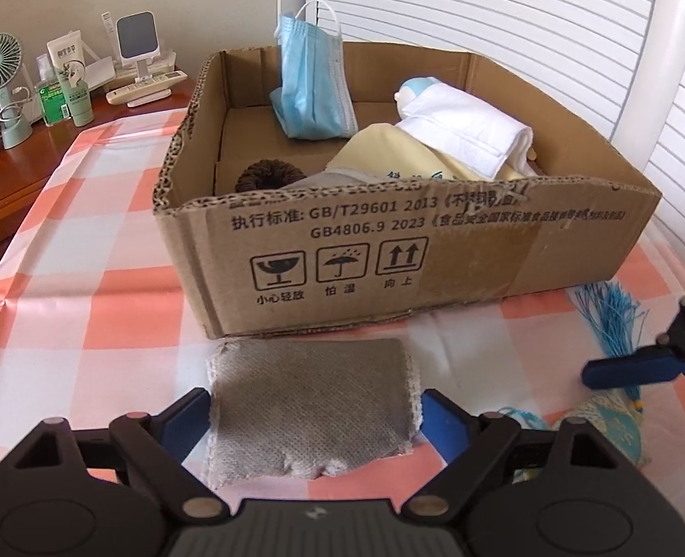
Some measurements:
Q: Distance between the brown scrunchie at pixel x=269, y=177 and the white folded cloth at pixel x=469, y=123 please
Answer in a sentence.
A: Measured in 3D, the distance from the brown scrunchie at pixel x=269, y=177 to the white folded cloth at pixel x=469, y=123 is 12.6 cm.
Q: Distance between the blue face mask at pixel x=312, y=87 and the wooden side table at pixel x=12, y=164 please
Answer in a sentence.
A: Measured in 3D, the distance from the blue face mask at pixel x=312, y=87 to the wooden side table at pixel x=12, y=164 is 49.7 cm.
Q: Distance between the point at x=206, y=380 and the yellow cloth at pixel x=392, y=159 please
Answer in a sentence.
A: Measured in 3D, the distance from the point at x=206, y=380 to the yellow cloth at pixel x=392, y=159 is 17.2 cm.
